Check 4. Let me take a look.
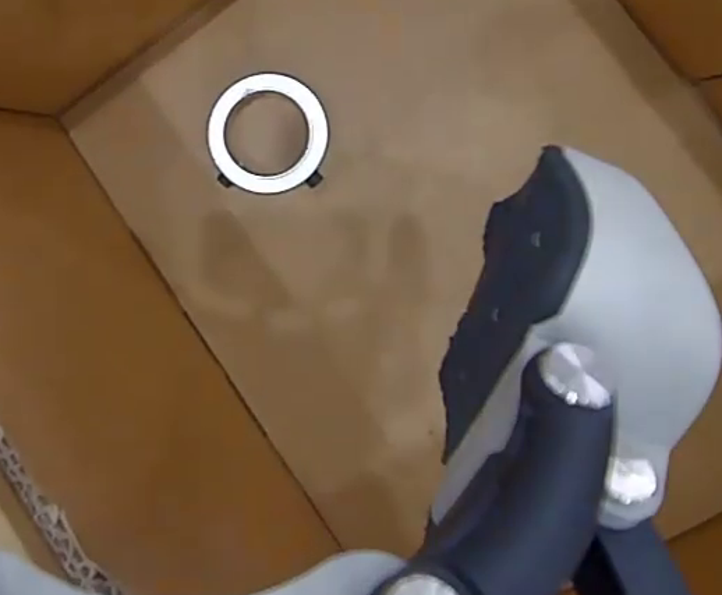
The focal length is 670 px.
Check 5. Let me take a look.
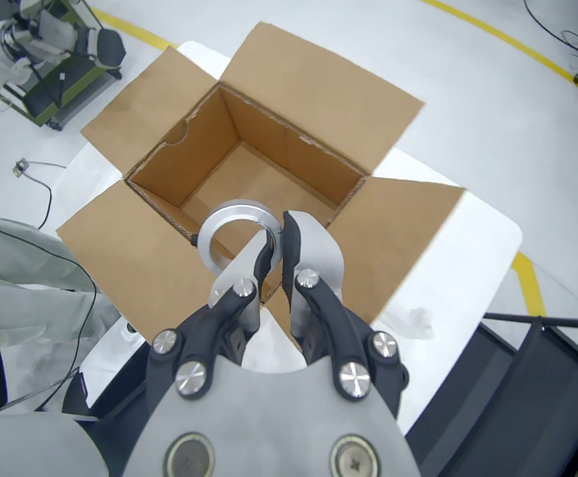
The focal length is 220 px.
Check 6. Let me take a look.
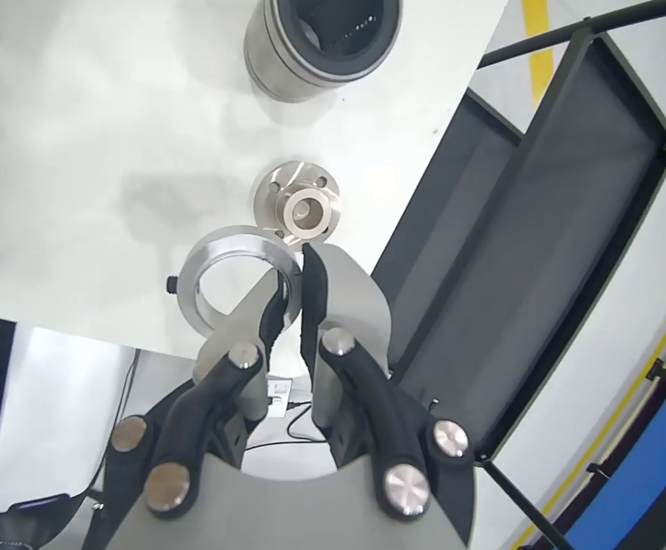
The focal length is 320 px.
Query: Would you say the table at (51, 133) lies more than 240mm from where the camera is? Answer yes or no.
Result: no
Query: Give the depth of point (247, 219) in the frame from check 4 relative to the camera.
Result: 287mm
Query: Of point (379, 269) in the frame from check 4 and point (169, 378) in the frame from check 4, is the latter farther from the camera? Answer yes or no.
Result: no
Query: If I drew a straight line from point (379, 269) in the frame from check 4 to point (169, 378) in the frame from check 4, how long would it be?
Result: 100mm
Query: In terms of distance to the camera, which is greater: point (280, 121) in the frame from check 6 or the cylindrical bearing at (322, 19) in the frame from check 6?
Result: point (280, 121) in the frame from check 6
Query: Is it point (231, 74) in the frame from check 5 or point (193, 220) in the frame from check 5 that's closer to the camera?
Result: point (231, 74) in the frame from check 5
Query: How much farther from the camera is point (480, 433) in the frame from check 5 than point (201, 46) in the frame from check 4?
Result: 220mm
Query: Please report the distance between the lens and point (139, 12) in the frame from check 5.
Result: 1662mm
